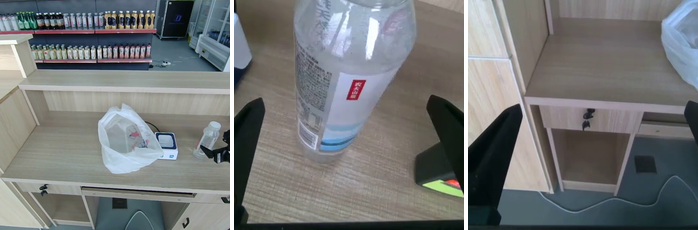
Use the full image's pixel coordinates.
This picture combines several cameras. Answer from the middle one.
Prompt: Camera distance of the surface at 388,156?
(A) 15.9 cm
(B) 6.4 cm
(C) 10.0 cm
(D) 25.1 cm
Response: D

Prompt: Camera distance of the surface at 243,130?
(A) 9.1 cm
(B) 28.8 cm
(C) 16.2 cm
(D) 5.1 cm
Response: A

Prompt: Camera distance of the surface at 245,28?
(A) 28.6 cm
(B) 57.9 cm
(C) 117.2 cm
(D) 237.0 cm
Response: A

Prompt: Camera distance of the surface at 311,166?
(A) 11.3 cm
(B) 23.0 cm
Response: B

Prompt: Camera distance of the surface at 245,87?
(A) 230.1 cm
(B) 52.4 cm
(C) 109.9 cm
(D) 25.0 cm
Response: D

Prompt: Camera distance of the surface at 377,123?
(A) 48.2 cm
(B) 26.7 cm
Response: B

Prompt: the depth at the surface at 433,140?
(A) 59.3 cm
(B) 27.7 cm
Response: B

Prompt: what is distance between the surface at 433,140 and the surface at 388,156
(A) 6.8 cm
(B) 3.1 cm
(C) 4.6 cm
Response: A

